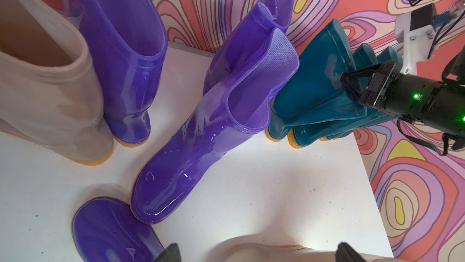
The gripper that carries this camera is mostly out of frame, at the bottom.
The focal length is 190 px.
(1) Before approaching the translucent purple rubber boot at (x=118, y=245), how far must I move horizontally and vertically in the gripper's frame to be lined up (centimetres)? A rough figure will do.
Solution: 19 cm to the left, 14 cm down
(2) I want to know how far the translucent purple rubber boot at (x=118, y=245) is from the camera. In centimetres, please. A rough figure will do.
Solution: 26 cm
